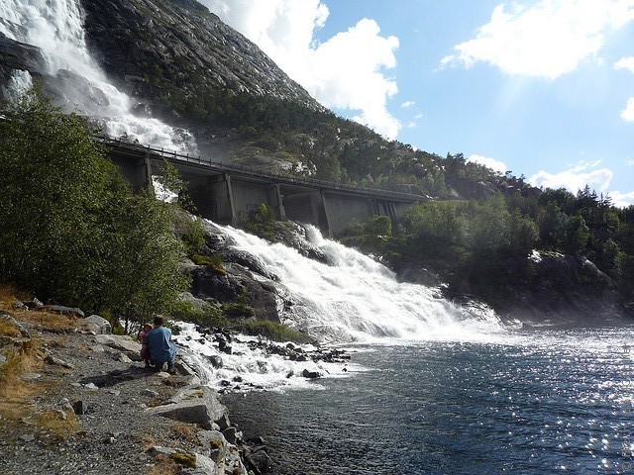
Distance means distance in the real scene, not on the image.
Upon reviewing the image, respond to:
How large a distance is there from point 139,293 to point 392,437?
1299 centimetres

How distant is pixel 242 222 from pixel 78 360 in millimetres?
50982

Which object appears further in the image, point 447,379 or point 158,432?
point 447,379

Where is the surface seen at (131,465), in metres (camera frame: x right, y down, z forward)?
(-2.90, 3.57, 6.65)

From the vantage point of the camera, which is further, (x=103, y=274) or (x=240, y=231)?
(x=240, y=231)

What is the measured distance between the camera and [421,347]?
1373 inches

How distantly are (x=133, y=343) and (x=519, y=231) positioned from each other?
246ft

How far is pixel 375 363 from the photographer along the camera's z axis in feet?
90.1

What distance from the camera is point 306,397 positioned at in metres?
19.4

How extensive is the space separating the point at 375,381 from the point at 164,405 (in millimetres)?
14871

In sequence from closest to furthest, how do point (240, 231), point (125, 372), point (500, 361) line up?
point (125, 372) → point (500, 361) → point (240, 231)

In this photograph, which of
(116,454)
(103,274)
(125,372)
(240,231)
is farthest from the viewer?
(240,231)

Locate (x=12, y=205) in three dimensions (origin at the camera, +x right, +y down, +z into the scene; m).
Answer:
(-12.92, -1.37, 18.05)

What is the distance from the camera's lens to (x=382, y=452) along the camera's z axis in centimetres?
1342

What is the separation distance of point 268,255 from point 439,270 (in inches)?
1263

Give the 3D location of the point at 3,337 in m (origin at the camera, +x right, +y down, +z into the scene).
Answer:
(-7.97, 2.56, 10.82)

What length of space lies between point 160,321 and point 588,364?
26648mm

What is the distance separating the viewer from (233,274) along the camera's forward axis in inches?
1577

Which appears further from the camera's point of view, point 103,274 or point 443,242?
point 443,242

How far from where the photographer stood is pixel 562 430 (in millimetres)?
15320

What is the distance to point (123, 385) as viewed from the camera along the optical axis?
10.8 meters

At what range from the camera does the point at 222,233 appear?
48812mm

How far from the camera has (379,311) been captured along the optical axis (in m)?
45.8
